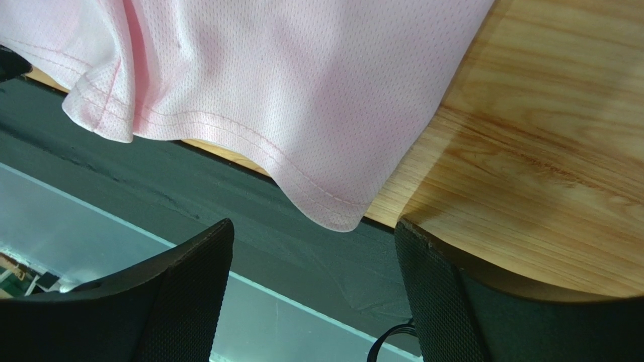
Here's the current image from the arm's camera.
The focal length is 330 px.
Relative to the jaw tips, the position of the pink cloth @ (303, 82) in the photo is higher.
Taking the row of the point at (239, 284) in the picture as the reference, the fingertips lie above it.
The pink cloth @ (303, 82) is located 2.5 in from the end effector's fingertips.
